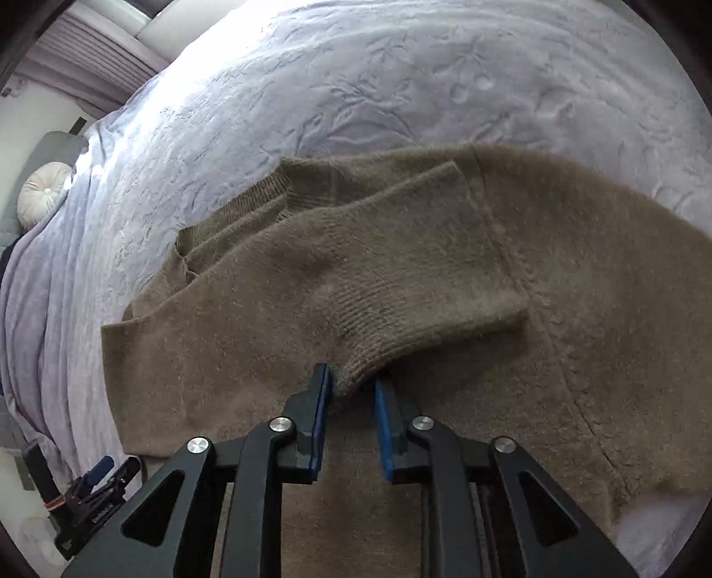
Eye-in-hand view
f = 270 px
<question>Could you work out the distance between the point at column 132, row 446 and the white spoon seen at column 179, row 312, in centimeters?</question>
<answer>I can't tell, because I don't see any white spoon.</answer>
<question>Of the two, the point at column 372, row 245 and the lilac bed cover seen at column 400, row 80, which one is farther back?</question>
<answer>The lilac bed cover seen at column 400, row 80</answer>
<question>Tell me if the point at column 268, row 330 is nearer to the camera than 6 cm.</question>
<answer>No</answer>
